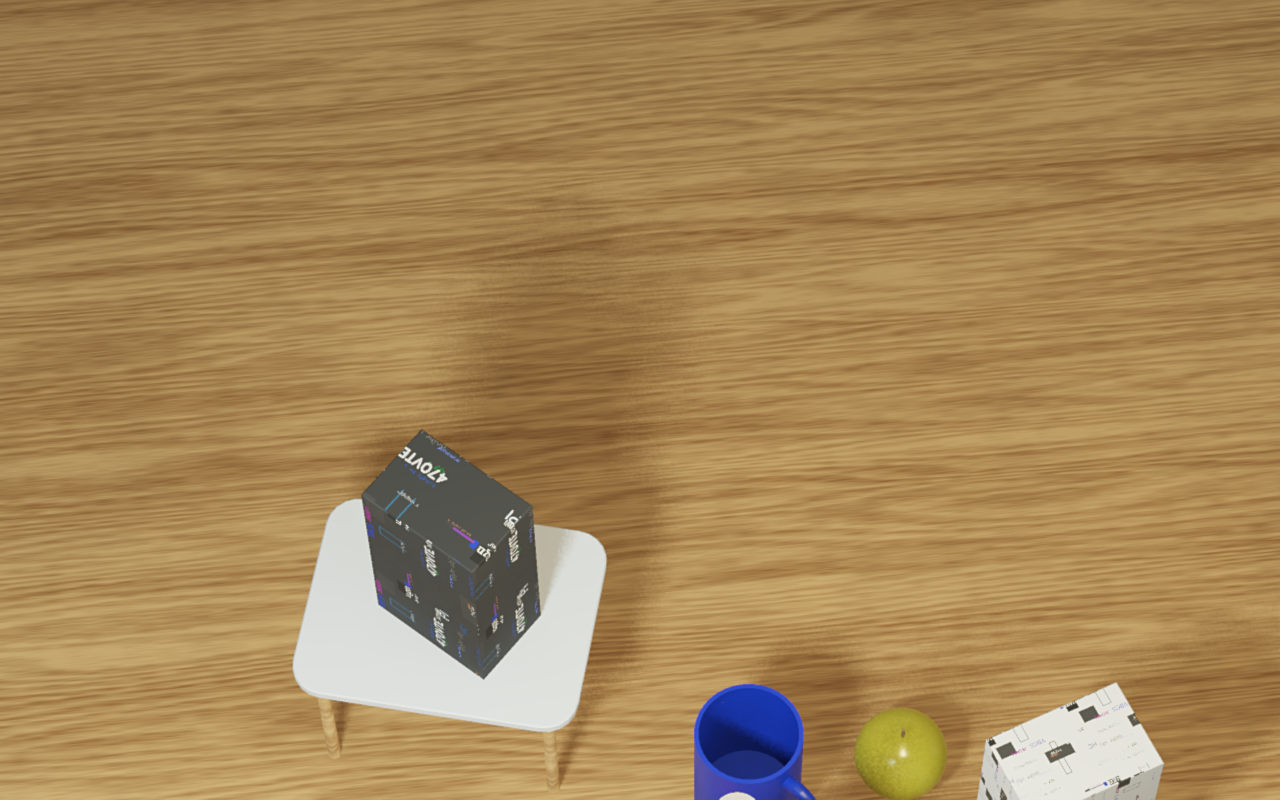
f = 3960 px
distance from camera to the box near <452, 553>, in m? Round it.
About 2.6 metres from the camera.

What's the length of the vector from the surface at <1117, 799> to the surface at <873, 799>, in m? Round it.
Around 0.2 metres.

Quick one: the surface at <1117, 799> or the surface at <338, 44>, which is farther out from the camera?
The surface at <338, 44> is deeper.

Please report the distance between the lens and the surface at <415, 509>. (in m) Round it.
Close to 2.6 metres.

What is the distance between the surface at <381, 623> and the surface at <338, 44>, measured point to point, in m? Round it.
About 0.6 metres, straight-line.

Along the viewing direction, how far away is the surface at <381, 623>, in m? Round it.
Approximately 2.7 metres.

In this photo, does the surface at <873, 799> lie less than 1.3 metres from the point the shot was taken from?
no

